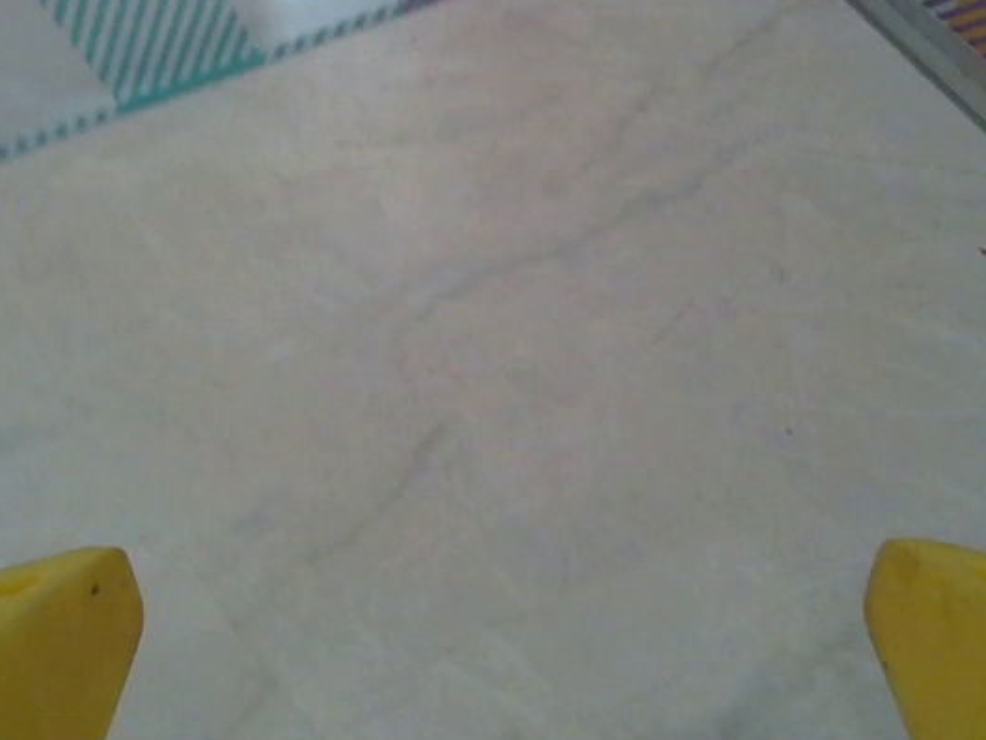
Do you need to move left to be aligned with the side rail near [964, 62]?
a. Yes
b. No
b.
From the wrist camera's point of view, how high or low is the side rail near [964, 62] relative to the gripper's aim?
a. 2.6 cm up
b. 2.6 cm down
a.
